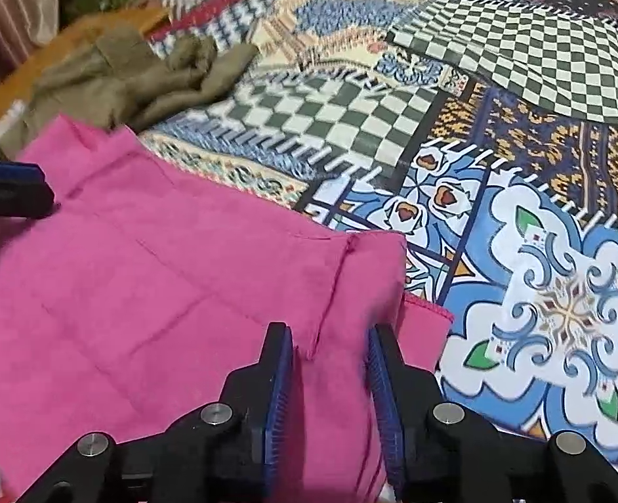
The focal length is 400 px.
- What is the distance between the surface at (37, 289) and the surface at (132, 486), measured point to point? Reply in plain English.
- Just about 15.0 cm.
- Need depth of the surface at (186, 295) from the camera. Reply in plain English.
- Roughly 16.1 cm.
- Which is the more distant of the surface at (132, 486) and the surface at (37, 289)? Reply in plain English.
- the surface at (37, 289)
- Report the depth value at the surface at (617, 435). Reply in plain English.
- Looks like 13.8 cm.
- Which is farther out, the surface at (288, 137) or the surface at (109, 232)? Reply in plain English.
- The surface at (288, 137) sits farther back.
- Estimate the distance between the camera and the surface at (23, 454). Reply in plain English.
- It's 11.8 cm away.
- Could you tell me how far apart the surface at (186, 295) and the surface at (288, 137) really are? Reply in plain English.
- ~11.7 cm
